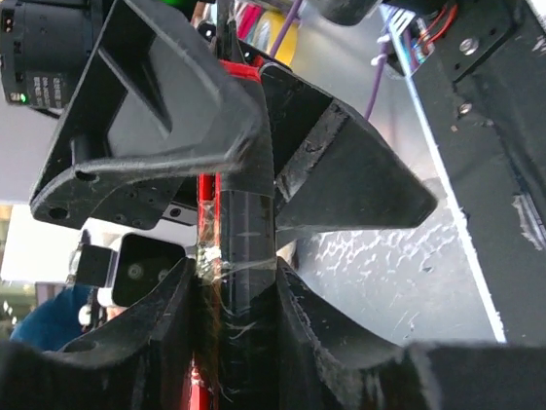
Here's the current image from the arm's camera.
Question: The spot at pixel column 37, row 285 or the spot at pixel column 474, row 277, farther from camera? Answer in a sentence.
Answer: The spot at pixel column 37, row 285 lies farther out.

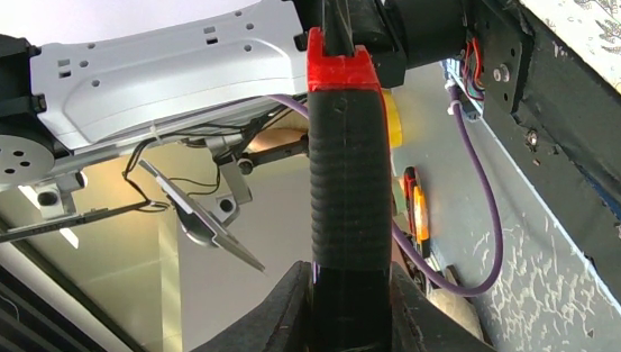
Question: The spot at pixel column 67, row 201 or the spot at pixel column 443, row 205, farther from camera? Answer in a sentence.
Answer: The spot at pixel column 67, row 201 lies farther out.

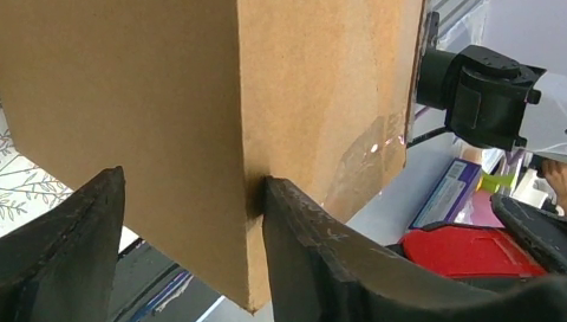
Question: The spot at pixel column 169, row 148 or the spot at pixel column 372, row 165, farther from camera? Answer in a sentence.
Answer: The spot at pixel column 372, row 165 lies farther out.

